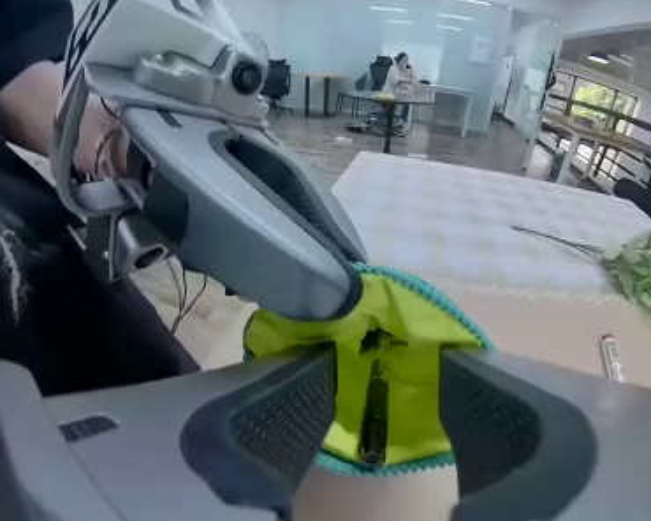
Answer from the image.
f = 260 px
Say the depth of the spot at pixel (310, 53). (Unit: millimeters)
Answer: 4031
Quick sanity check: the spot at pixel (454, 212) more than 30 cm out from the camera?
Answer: Yes
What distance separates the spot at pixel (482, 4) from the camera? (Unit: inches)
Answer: 106.5
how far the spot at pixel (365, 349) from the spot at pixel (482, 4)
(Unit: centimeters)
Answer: 564.9
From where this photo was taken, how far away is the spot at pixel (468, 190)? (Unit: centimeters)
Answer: 47.2
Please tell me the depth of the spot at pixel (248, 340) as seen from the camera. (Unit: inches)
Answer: 4.0
